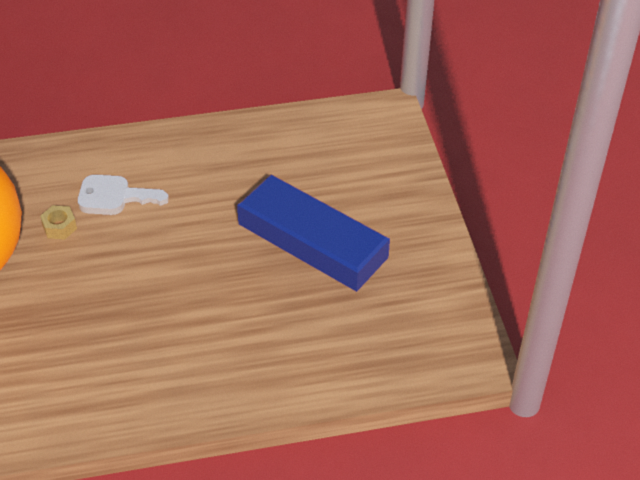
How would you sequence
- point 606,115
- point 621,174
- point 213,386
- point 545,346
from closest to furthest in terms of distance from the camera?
point 606,115 → point 545,346 → point 213,386 → point 621,174

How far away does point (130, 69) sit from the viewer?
23.28 inches

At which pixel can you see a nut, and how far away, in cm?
[58, 216], 50.7 cm

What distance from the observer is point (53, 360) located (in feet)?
1.513

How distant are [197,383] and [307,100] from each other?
6.53 inches

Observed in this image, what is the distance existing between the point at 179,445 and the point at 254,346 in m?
0.052

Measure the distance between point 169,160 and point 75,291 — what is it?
82 millimetres

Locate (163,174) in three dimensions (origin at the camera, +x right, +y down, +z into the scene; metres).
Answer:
(-0.069, -0.029, 0.528)

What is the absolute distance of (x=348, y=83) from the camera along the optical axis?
0.586 metres

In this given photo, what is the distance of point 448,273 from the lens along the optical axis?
1.615 feet

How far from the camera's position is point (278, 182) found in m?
0.505

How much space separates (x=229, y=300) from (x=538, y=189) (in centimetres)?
15.4

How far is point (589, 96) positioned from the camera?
33.9 centimetres

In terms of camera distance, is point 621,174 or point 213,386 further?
point 621,174

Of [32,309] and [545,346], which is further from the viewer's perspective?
[32,309]

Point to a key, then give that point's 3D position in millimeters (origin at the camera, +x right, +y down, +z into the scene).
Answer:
(114, 195), at (-88, -19, 514)

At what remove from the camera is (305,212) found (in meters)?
0.494

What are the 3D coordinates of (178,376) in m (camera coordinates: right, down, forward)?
(-0.054, 0.052, 0.457)

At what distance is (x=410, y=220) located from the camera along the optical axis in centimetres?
51.2
